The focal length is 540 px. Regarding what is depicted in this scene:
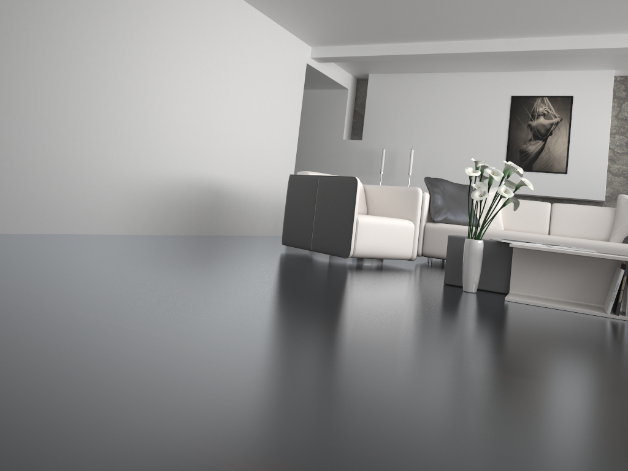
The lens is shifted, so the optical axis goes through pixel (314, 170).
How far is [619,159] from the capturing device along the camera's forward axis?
6807 mm

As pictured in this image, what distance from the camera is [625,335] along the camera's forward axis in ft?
7.52

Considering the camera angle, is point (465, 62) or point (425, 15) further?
point (465, 62)

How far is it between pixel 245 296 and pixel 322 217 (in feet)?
6.81

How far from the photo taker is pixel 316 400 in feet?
3.63

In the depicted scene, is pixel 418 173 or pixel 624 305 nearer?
pixel 624 305

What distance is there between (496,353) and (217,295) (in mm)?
1070

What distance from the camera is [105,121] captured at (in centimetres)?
423

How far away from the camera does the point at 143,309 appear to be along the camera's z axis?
1.77m

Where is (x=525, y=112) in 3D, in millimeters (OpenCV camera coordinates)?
(2786, -765, 7099)

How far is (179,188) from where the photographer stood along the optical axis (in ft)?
16.5

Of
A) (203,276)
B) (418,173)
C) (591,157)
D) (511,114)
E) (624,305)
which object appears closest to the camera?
(203,276)

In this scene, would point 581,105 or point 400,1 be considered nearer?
point 400,1

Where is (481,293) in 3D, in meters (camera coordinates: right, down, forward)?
(0.99, 0.73, 3.20)

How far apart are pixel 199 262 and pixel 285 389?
2.10 m

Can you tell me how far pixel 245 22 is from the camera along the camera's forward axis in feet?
19.0

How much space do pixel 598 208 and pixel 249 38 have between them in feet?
12.8

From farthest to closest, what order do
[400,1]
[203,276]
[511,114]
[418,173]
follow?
[418,173] > [511,114] > [400,1] > [203,276]

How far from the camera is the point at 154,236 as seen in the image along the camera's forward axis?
4645mm

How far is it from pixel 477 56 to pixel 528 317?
439 centimetres

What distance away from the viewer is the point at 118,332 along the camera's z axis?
1456mm

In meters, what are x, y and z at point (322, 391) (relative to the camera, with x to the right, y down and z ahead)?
(0.02, 0.48, 1.17)

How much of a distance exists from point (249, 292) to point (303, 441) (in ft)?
4.72
